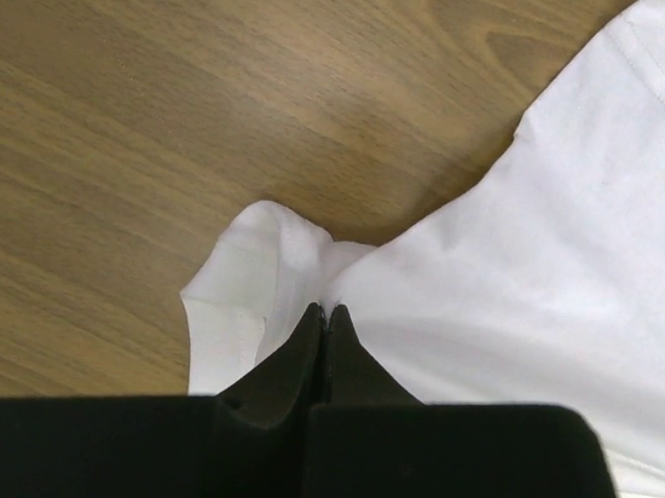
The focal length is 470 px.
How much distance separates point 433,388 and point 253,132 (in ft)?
0.41

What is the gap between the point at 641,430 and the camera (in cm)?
19.5

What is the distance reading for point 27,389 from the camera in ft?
0.66

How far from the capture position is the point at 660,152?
0.573ft

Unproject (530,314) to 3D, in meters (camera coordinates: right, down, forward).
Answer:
(0.079, 0.026, 0.187)

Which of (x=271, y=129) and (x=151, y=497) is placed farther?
(x=271, y=129)

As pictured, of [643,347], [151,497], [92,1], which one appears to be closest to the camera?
[151,497]

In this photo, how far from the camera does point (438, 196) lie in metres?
0.18

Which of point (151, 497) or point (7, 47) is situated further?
point (7, 47)

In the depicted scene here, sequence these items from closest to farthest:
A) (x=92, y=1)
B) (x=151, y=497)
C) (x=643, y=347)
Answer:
(x=151, y=497), (x=92, y=1), (x=643, y=347)

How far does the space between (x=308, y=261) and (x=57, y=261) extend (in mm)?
100

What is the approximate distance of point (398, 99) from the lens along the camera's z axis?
17.2 cm

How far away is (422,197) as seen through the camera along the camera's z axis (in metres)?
0.18

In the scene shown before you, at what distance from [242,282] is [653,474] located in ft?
0.64

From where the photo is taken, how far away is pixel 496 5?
165mm

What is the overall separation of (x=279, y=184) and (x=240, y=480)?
142mm

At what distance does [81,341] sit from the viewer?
7.66 inches

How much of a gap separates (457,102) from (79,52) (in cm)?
13.6

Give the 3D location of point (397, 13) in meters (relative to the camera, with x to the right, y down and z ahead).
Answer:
(0.023, -0.083, 0.166)

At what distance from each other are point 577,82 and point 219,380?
0.591 ft

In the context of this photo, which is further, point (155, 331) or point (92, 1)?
point (155, 331)

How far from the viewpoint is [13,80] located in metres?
0.17

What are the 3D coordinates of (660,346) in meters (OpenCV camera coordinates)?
(0.137, 0.041, 0.191)
